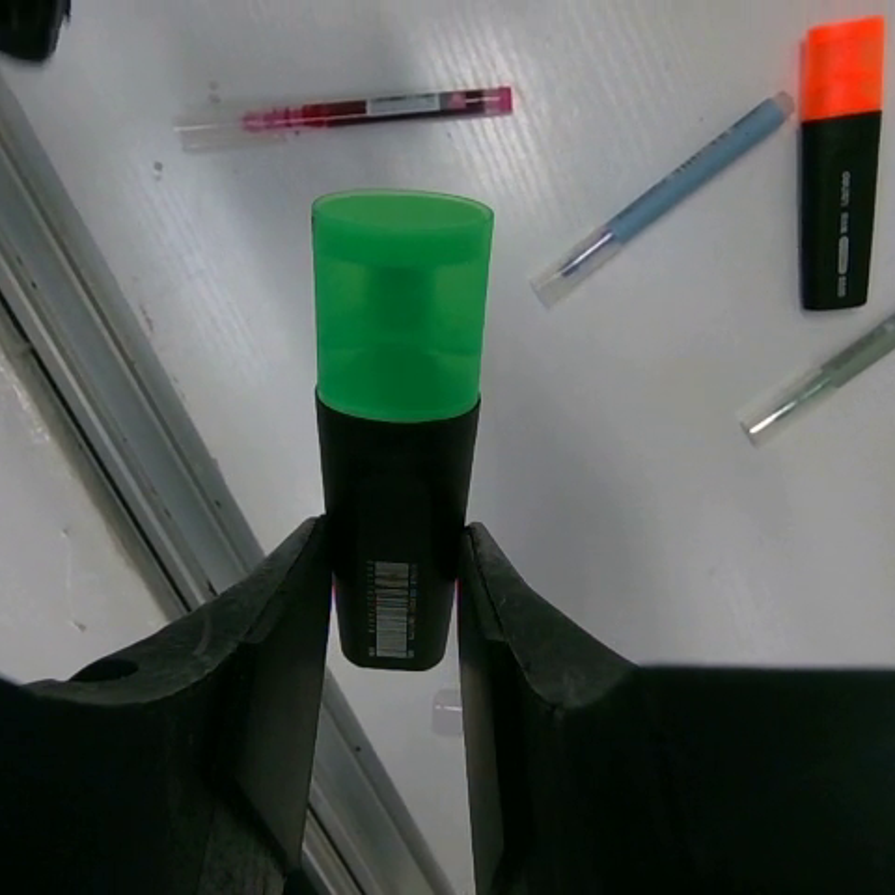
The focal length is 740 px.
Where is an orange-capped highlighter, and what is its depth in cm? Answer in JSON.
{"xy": [843, 55], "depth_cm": 26.4}
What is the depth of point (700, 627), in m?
0.348
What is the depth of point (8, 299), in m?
0.347
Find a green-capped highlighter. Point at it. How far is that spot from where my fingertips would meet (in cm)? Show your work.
Where the fingertips would meet: at (394, 536), depth ≈ 14.9 cm
Green-capped highlighter: at (399, 256), depth ≈ 9.9 cm
Forward = object depth - fingertip depth = 9.9 - 14.9 = -5.0 cm
Right of the fingertips ≈ 0.3 cm
Down from the fingertips ≈ -4.4 cm
Straight-line distance = √(forward² + right² + down²) = √((-5.0)² + 0.3² + (-4.4)²) = 6.7 cm
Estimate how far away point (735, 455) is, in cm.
32.4
